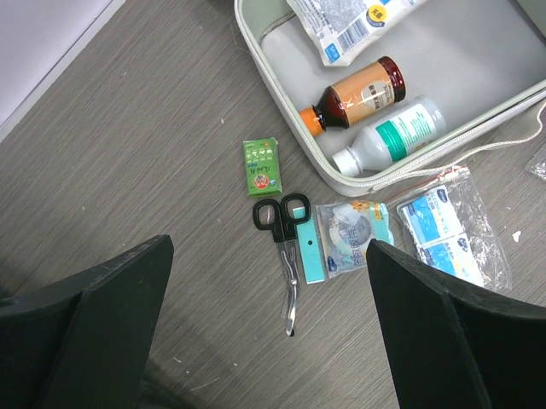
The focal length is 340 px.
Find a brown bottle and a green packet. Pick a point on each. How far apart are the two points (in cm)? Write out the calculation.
Brown bottle: at (376, 87), depth ≈ 30.1 cm
Green packet: at (262, 168), depth ≈ 34.7 cm
Difference in the image plane ≈ 12.5 cm
Depth difference = 34.7 - 30.1 = 4.6 cm
Total distance = √(difference in the image plane² + depth difference²) = √(12.5² + 4.6²) = 13.3 cm
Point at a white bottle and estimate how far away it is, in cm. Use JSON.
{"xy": [414, 125], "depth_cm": 29.1}
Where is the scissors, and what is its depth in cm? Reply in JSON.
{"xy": [283, 225], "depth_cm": 35.5}
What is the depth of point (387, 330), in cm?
12.3
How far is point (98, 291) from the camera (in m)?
0.086
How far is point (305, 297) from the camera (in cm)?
34.7
